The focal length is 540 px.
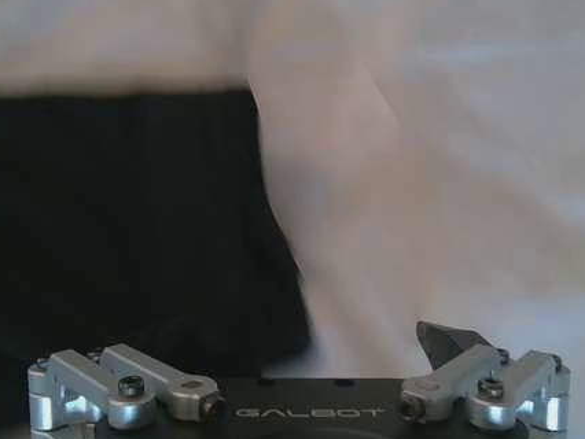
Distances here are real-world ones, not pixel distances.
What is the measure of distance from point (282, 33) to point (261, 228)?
13.3cm

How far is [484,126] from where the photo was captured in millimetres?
280

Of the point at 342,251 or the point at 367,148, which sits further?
the point at 367,148

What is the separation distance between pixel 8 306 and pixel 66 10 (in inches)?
6.96

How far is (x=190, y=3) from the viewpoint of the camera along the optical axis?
12.30 inches

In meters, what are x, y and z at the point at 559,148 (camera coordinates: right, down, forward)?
(0.134, -0.036, 0.275)

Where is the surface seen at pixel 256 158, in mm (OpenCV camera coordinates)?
(-18, -29, 256)

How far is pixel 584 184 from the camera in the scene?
10.36 inches

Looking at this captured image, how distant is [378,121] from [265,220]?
8.6cm

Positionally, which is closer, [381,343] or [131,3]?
[381,343]

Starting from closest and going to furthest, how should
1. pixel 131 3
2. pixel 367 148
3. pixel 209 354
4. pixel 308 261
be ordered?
pixel 209 354 → pixel 308 261 → pixel 367 148 → pixel 131 3

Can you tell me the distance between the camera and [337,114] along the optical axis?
0.28 metres

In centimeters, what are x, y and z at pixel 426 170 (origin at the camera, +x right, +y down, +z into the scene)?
(6.5, -2.4, 26.4)

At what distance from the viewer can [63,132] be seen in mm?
247

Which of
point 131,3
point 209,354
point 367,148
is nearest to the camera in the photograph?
point 209,354

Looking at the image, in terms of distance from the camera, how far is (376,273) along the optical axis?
0.24 metres

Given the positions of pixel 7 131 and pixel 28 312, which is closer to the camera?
pixel 28 312

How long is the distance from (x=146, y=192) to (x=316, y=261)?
0.08 m

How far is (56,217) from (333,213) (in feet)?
0.40

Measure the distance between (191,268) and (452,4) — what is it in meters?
0.23

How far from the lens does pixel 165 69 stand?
28.3 cm

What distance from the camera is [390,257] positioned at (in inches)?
9.43

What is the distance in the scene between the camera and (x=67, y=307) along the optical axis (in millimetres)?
211
